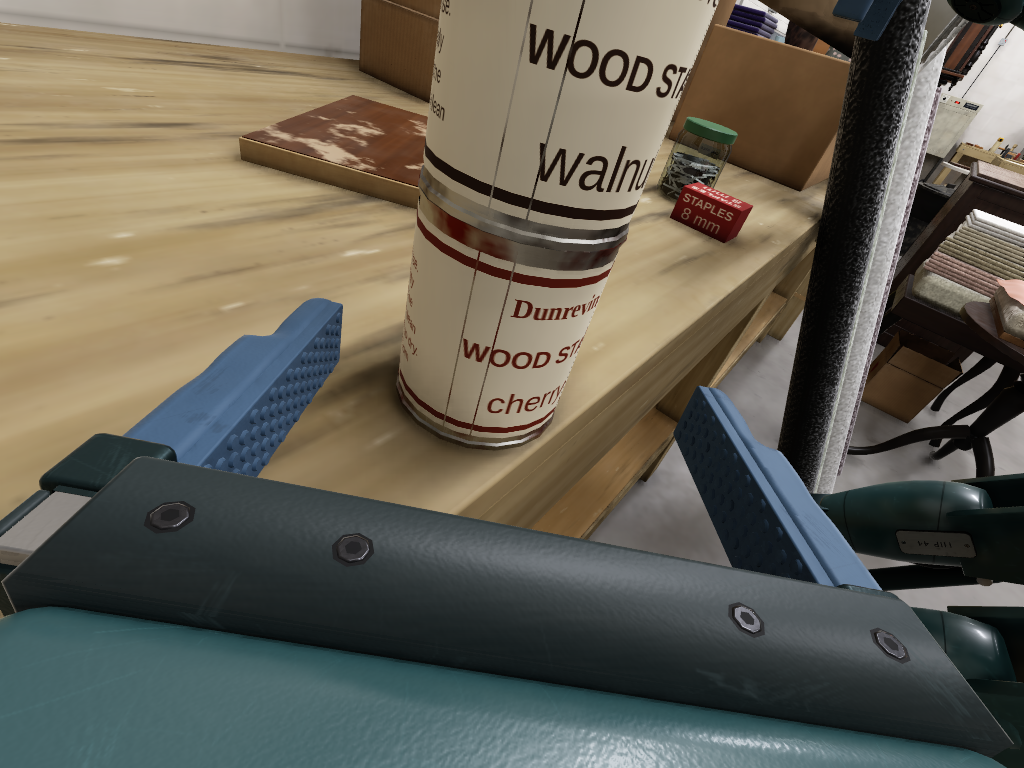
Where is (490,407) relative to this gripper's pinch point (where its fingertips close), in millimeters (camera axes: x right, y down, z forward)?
(-12, 14, 63)

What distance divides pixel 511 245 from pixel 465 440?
9.9cm

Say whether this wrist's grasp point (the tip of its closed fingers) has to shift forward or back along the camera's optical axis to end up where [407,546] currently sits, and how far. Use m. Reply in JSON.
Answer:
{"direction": "back", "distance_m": 0.093}

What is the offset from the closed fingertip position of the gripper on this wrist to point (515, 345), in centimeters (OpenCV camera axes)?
(-0.1, -1.2, 4.2)

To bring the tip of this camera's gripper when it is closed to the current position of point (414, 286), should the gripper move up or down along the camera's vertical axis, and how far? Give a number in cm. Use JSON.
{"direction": "up", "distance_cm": 3.8}

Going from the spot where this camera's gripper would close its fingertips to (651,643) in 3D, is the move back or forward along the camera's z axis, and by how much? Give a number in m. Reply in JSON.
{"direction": "back", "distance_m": 0.097}

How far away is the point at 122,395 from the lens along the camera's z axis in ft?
0.679

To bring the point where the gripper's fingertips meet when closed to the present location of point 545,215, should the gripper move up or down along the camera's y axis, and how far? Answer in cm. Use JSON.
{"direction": "up", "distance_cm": 5.2}

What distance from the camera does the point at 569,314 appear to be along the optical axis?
19.3cm

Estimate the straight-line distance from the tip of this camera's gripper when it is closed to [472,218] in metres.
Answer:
0.057

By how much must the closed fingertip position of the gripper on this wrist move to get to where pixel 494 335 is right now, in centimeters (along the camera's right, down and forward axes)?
(-0.9, -1.6, 3.9)

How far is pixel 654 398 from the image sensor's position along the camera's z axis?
47.2 centimetres

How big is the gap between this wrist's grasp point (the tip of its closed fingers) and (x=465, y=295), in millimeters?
48

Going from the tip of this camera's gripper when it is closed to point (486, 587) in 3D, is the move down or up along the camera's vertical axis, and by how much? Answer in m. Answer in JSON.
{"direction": "down", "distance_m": 0.028}

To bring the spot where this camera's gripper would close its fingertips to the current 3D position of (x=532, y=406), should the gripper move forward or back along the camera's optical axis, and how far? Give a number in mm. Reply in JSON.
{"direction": "forward", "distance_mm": 70}

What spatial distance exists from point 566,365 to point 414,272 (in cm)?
7.8

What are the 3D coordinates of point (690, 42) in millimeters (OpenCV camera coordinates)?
(53, -101, 143)

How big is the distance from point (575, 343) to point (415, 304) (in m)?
0.072

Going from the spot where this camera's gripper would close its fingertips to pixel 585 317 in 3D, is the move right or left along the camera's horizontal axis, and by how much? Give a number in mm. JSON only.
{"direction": "right", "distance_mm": 29}

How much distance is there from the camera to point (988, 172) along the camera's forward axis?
244.8 centimetres
